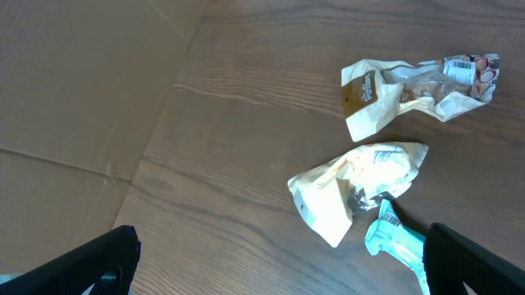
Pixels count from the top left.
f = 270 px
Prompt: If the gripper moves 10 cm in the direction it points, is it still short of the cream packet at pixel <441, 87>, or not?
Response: yes

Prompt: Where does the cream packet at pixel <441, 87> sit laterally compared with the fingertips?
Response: My estimate is 25.0 cm to the right.

